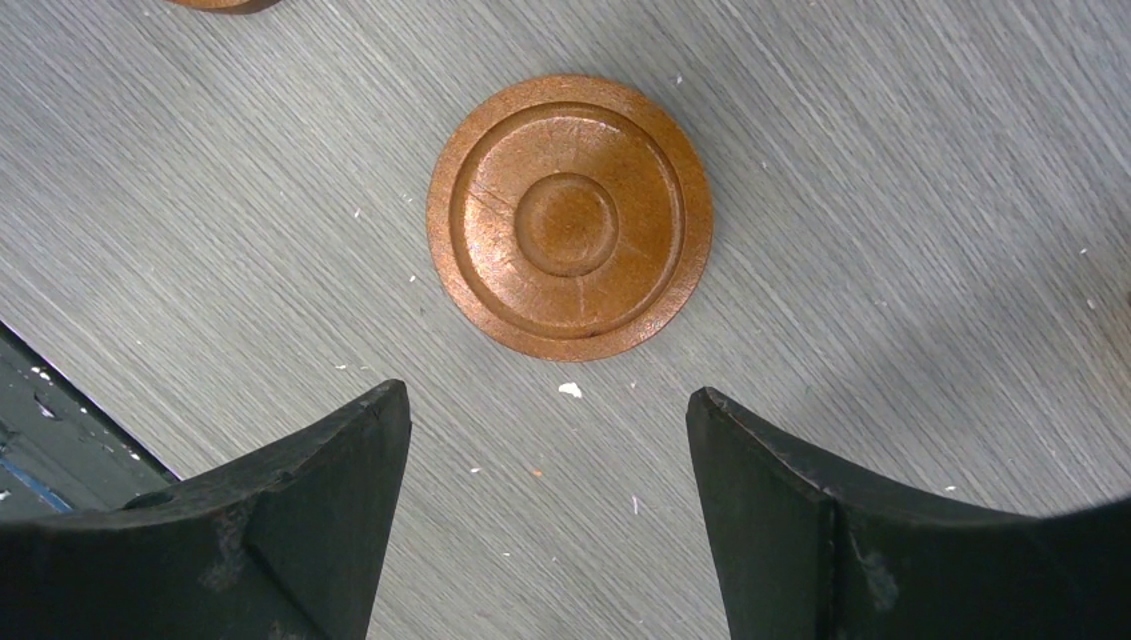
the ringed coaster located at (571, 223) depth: 22.6 centimeters
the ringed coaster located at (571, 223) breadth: 10.8 centimeters
